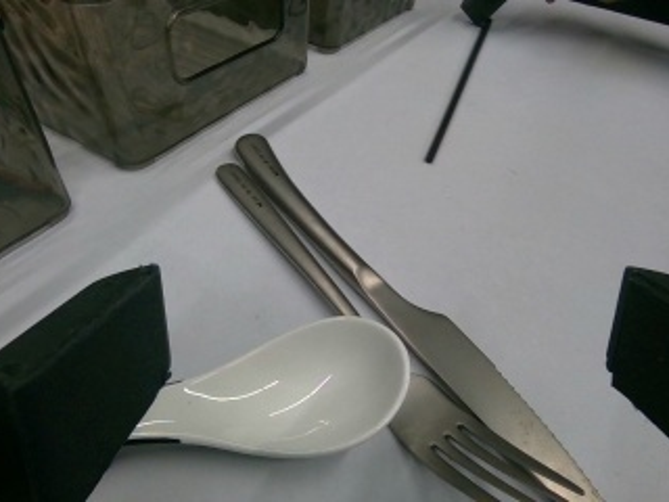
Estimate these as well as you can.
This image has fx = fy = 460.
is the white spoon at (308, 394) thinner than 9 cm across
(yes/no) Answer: Yes
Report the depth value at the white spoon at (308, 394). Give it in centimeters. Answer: 14.0 cm
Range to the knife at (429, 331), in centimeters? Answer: 16.9 cm
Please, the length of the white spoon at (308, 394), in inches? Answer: 2.6 in
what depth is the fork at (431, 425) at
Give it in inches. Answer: 5.7 in
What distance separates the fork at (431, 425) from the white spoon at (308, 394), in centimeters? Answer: 4.1 cm
